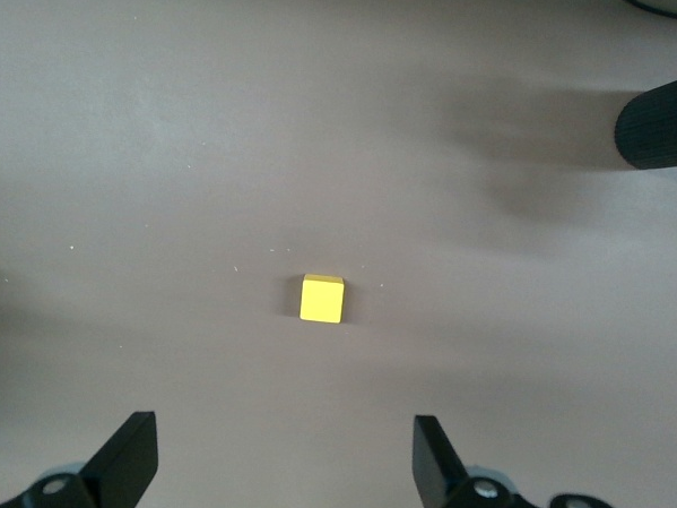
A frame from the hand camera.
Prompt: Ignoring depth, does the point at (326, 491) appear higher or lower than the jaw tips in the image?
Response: lower

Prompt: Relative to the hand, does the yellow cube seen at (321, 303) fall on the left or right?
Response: right

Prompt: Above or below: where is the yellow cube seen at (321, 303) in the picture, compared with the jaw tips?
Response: above

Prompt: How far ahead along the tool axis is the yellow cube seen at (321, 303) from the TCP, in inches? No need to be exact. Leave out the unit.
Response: 15

